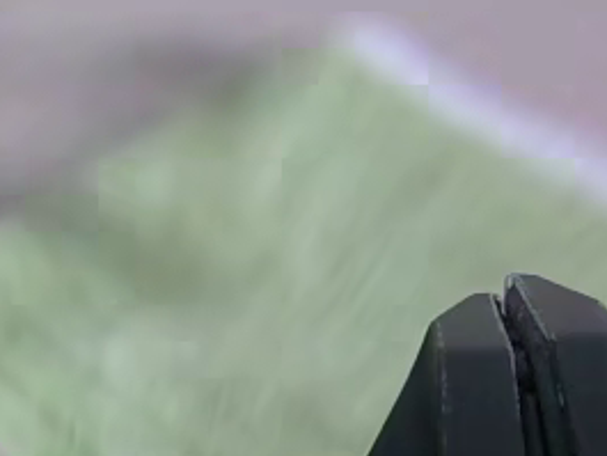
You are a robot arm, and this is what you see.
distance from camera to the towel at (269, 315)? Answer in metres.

0.196

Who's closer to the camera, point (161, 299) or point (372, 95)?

point (161, 299)

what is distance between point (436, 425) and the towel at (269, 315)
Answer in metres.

0.128

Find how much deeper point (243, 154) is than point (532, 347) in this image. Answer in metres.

0.167

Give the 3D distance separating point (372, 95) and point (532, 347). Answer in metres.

0.182

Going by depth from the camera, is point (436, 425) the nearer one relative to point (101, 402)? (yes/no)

Yes.

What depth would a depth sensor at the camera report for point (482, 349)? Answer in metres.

0.075

